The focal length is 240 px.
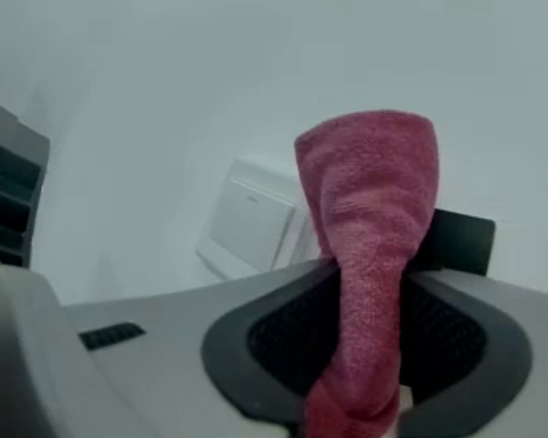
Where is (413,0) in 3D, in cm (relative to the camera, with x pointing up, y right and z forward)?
(17.6, 10.1, 11.8)

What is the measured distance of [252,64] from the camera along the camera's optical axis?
216 millimetres

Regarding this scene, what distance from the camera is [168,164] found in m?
0.263

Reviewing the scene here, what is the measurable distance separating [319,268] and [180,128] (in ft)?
0.769

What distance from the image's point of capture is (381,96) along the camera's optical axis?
128 millimetres

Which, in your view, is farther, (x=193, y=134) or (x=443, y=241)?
(x=193, y=134)

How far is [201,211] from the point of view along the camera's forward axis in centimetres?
21.1

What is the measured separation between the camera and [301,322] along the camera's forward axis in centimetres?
8.5

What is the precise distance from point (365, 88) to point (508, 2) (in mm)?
140

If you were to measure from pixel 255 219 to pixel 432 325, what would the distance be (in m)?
0.119

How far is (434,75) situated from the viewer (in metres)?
0.106

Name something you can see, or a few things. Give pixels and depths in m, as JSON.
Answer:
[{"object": "black plate", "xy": [462, 241], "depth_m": 0.087}]

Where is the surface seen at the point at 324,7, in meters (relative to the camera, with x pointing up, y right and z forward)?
(0.206, 0.033, 0.176)

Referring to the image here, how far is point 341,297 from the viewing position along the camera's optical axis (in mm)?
100

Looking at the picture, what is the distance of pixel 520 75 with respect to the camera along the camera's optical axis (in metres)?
0.070

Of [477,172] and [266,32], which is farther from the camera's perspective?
[266,32]

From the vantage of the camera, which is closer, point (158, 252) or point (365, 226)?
point (365, 226)

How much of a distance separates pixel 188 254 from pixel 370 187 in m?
0.167
